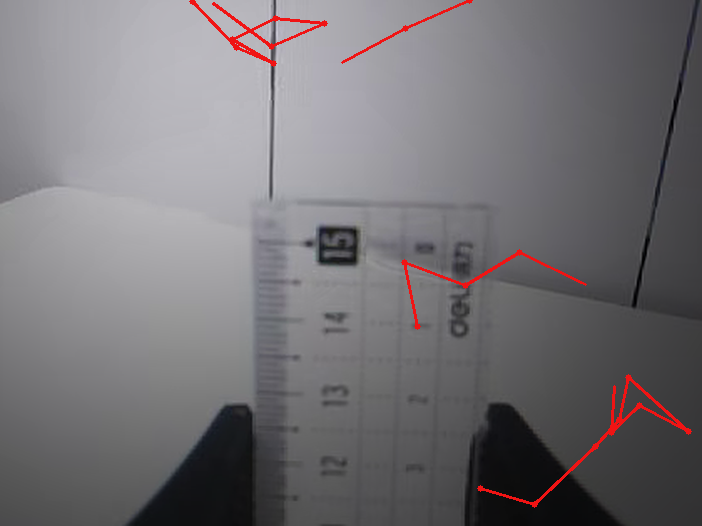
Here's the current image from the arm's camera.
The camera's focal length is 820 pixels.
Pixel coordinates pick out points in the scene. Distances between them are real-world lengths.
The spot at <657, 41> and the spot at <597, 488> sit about 426 millimetres from each other.
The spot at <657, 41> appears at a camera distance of 742 millimetres.
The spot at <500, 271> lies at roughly 879 millimetres from the camera.
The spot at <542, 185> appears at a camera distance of 829 millimetres.
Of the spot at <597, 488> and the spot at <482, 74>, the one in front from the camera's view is the spot at <597, 488>.
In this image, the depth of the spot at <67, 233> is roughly 903 millimetres.
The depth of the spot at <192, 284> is 789 millimetres.
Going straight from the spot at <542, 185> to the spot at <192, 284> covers 362 millimetres.
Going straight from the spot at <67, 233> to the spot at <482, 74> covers 474 millimetres.
